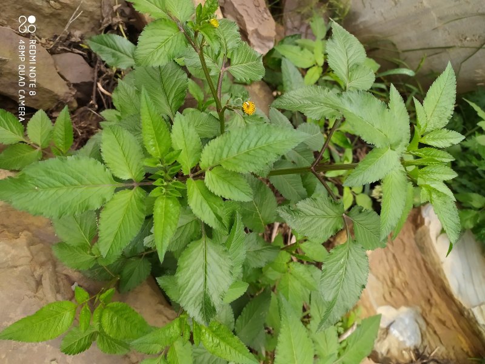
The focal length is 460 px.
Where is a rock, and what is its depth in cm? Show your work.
Pixel: (76, 74)
Edges: (63, 53), (90, 100)
Apparent span = sqrt((90 - 63)^2 + (100 - 53)^2) = 54 px
Actual span: about 5.4 cm
Depth = focal length * actual span / apparent span = 460 * 5.4 / 54 = 46.0 cm
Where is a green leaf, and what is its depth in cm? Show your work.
Pixel: (250, 148)
Edges: (201, 159), (303, 134)
Apparent span = sqrt((303 - 201)^2 + (159 - 134)^2) = 105 px
Actual span: about 6.2 cm
Depth = focal length * actual span / apparent span = 460 * 6.2 / 105 = 27.2 cm
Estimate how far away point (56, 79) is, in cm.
43.6
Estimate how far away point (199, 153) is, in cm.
28.3
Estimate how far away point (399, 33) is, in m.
0.557
